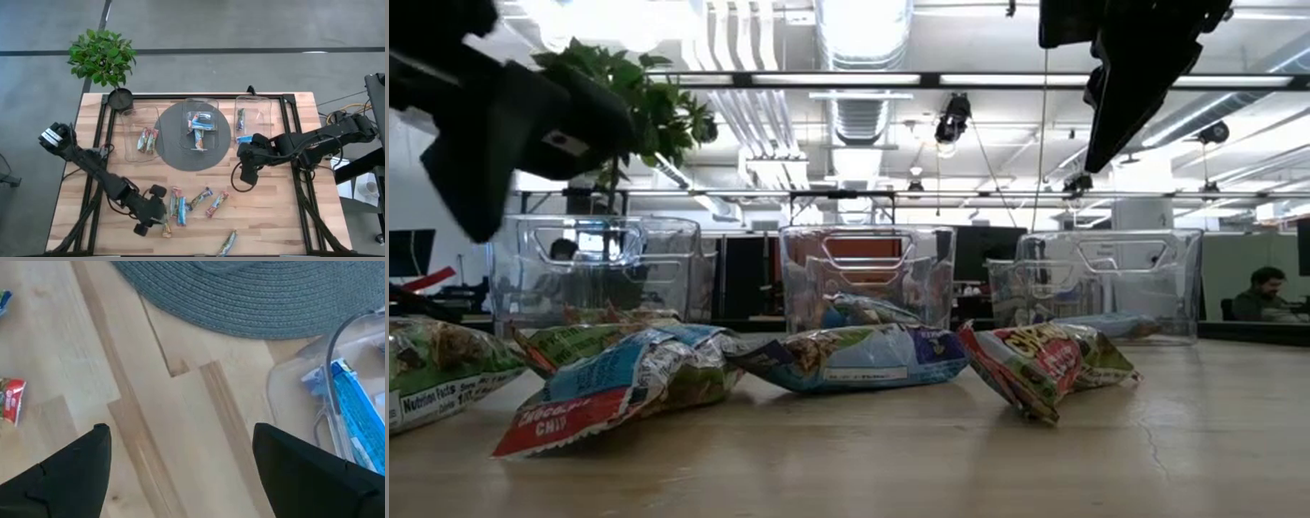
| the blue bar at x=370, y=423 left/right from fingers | 15.5 cm right |
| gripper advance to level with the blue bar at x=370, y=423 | 12.0 cm |
